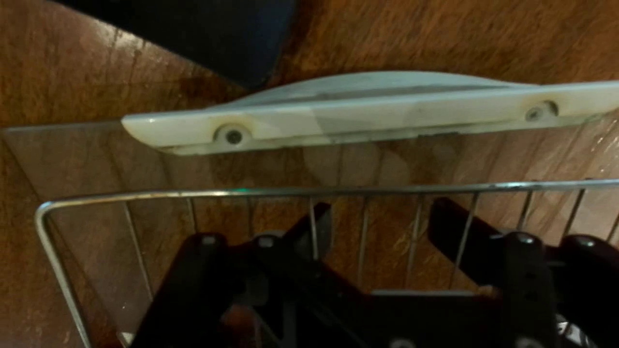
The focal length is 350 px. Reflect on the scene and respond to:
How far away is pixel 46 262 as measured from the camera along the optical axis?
20.0 cm

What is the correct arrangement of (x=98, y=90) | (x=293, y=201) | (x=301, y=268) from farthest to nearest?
1. (x=293, y=201)
2. (x=98, y=90)
3. (x=301, y=268)

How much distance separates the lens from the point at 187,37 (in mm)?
125

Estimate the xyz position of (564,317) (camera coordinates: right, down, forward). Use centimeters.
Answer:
(8.3, 4.7, 11.7)

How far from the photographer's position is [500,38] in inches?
6.19

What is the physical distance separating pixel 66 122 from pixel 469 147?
19.6 centimetres

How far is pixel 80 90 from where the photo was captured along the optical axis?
0.154 m

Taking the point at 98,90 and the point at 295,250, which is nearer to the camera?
the point at 295,250

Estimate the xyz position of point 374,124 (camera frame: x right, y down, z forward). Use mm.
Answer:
(26, -21, 148)

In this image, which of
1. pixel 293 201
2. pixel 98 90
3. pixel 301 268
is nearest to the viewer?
pixel 301 268

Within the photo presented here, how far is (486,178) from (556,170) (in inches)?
1.59

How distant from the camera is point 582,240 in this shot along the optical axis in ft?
0.389

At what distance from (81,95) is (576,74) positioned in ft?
0.747

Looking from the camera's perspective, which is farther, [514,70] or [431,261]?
[431,261]

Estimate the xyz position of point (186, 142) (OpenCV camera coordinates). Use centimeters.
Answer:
(-5.2, -1.4, 14.9)

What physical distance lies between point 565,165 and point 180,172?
8.20 inches

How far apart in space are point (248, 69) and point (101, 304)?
0.609ft

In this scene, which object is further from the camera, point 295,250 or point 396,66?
point 396,66

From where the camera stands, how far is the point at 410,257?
22.3 cm

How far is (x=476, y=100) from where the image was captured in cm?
14.0

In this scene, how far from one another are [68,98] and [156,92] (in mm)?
38

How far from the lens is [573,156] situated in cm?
19.5

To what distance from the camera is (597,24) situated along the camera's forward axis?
15.8cm
